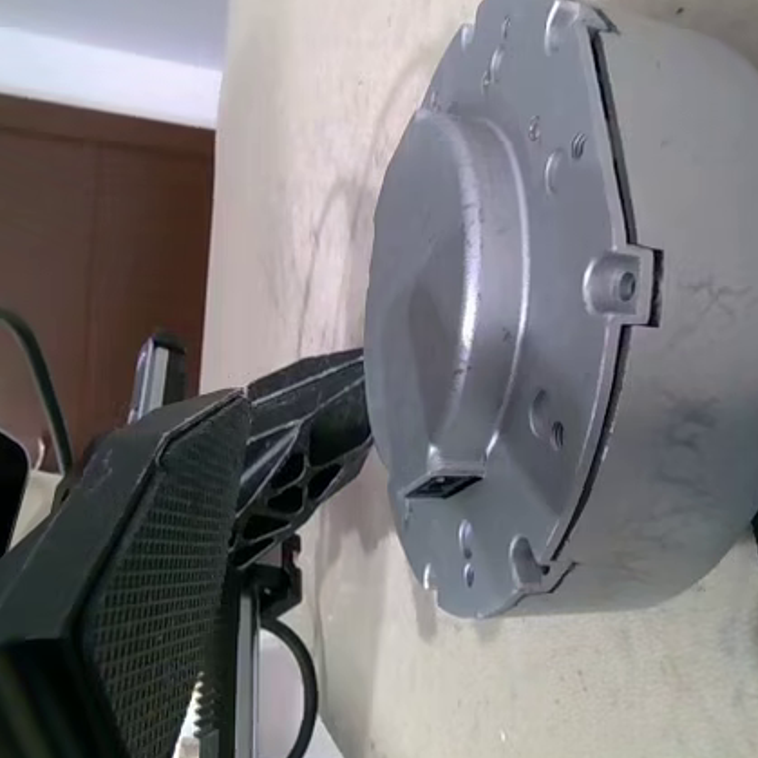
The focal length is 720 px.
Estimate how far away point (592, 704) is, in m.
0.13
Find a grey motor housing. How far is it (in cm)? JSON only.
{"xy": [594, 293], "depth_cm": 7.6}
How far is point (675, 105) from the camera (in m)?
0.08
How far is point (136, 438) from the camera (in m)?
0.08
